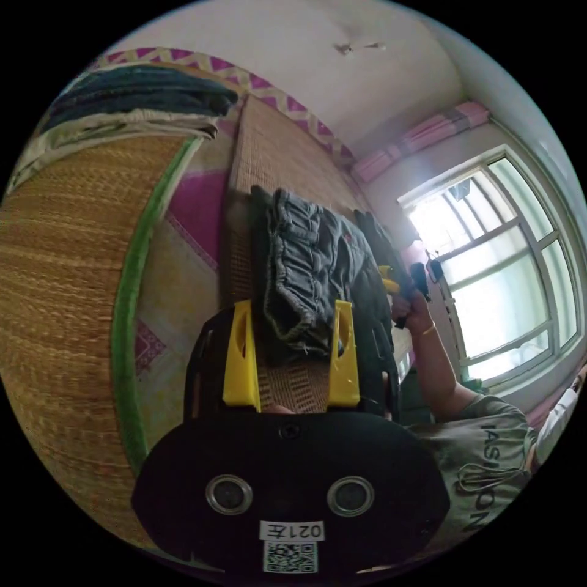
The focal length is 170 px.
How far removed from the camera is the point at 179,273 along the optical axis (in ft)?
0.521

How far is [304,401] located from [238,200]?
31.2 centimetres

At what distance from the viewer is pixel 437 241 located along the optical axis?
48.65 inches

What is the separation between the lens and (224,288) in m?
0.188

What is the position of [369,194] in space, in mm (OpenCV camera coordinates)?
(763, -1106, 1545)

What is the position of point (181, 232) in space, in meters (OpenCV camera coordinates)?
(-0.138, -0.080, 0.172)

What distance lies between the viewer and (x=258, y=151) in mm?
359

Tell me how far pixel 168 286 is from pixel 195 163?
9.15 inches

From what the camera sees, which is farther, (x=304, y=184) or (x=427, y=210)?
(x=427, y=210)

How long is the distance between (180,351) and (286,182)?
445 millimetres

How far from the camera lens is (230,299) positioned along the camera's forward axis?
0.187 metres

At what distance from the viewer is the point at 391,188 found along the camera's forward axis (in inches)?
54.50

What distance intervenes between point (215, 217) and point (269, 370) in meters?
0.213

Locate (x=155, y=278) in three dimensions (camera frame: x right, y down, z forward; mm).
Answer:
(-142, -21, 139)

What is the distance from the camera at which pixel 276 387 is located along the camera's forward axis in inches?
7.09

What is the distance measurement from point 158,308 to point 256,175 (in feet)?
1.053

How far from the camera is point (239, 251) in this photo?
216 mm

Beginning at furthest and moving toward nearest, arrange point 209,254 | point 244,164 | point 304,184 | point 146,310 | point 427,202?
point 427,202 → point 304,184 → point 244,164 → point 209,254 → point 146,310

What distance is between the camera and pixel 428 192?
3.808ft

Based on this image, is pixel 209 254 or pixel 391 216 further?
pixel 391 216

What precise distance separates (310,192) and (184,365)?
1.814 feet

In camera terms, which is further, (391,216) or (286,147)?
(391,216)

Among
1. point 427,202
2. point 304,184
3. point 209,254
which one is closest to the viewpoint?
point 209,254
